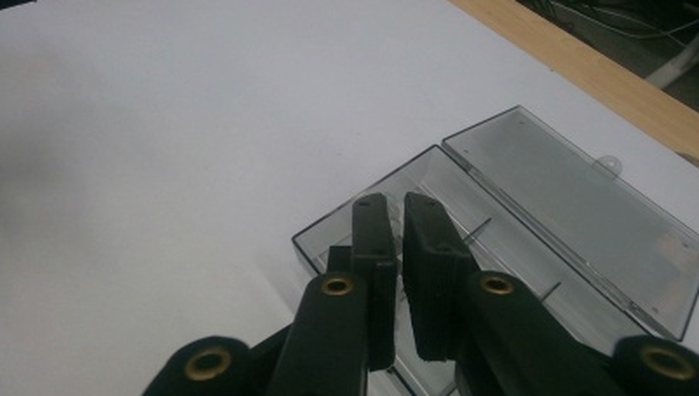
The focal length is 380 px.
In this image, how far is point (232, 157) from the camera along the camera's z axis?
312mm

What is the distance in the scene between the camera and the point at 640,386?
51 mm

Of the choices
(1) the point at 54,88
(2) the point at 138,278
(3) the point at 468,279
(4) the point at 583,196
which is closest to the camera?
(3) the point at 468,279

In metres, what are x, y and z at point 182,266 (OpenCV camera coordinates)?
(-0.115, 0.047, 0.261)

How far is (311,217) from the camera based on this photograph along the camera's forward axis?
0.28 m

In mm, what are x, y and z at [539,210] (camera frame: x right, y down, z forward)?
(147, 9, 290)

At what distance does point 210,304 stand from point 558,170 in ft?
0.94

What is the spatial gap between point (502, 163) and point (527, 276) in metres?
0.10

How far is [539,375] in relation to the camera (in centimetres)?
4.9

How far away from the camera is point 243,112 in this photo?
34.0 centimetres

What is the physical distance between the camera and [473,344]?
6.7cm

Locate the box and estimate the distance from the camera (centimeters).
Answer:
[508, 227], 25.3 centimeters

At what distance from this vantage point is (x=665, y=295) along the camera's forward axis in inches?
10.01

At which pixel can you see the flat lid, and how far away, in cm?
[586,210], 29.0 cm

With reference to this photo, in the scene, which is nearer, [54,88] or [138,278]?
[138,278]

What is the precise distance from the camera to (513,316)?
0.199 feet

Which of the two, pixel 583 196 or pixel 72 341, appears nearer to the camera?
pixel 72 341

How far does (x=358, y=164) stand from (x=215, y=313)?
0.15 metres

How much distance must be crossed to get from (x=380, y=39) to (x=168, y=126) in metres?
0.23
